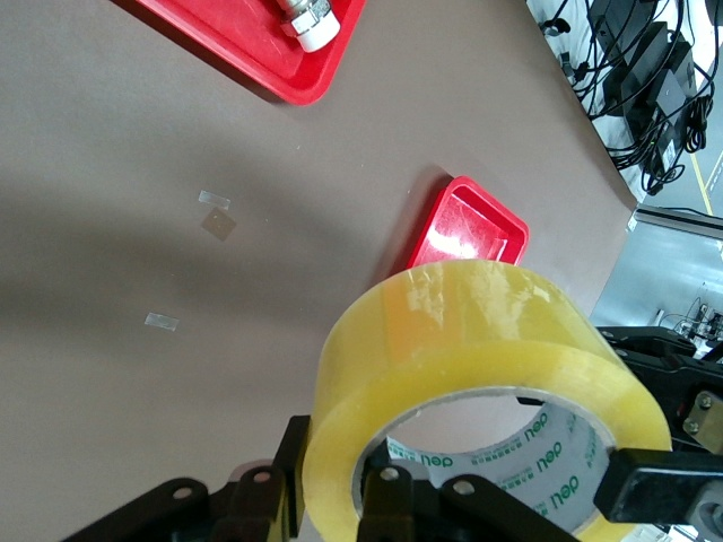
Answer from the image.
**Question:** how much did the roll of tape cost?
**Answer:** can't tell from the photo

**Question:** Which of point [547, 338] and point [609, 519] is at the front, depth-wise?
**Answer:** point [547, 338]

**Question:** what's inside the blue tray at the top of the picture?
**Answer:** the tray at the top is actually red, and it holds a metal and white fitting-like object.

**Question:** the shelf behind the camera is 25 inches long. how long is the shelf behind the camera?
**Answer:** 25 inches

**Question:** Which one is more in the foreground, the tape at [452, 329] or point [278, 108]?
**Answer:** tape at [452, 329]

**Question:** what depth is point [624, 401] at
(Unit: metres)
**Answer:** 0.119

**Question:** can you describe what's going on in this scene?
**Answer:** a black gripper is at a big roll of yellowish packing tape above a grey-brown table. two red trays sit on the table, the one at the top with a metal and white piece in it. there's a tangle of black cables and boxy adapters off in the upper right.

